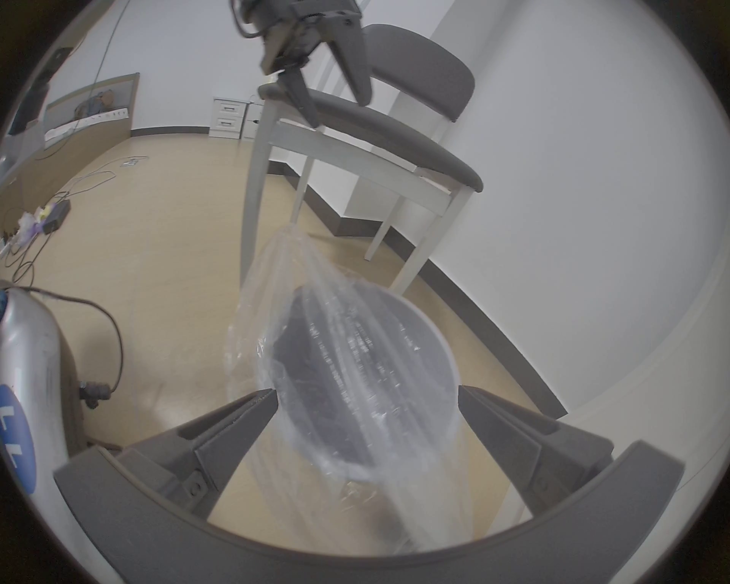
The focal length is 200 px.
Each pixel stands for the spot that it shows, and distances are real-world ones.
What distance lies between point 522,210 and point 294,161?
1.233 meters

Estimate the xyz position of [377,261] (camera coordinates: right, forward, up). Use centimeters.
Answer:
(5.2, 84.6, 13.8)

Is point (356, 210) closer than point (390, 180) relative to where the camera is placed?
No

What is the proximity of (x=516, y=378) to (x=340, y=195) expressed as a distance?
104.3cm

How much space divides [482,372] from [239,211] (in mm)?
1125

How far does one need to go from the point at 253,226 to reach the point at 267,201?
2.204 feet

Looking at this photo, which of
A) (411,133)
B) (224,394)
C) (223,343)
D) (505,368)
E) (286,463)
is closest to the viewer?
(411,133)

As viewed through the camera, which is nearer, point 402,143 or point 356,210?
point 402,143

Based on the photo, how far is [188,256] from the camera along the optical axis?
1.448ft

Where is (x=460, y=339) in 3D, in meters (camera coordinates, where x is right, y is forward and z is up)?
(0.361, 0.690, -0.176)

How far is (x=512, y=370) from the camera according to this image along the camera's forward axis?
25.22 inches

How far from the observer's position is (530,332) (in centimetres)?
58.6

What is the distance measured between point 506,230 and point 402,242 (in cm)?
46.9

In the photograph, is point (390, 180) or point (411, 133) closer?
point (411, 133)

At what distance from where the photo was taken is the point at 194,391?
256 millimetres

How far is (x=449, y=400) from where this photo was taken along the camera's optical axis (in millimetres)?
198

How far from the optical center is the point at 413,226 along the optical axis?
87.9 cm

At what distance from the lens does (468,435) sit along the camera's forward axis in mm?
405

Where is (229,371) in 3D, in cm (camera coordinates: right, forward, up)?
(-25.8, 31.1, -14.9)

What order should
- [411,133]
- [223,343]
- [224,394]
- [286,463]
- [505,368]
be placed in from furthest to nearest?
[505,368] > [223,343] > [224,394] > [286,463] > [411,133]

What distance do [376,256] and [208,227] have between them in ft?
2.244

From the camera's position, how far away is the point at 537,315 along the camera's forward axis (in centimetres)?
56.4

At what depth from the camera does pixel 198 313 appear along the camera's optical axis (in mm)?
356
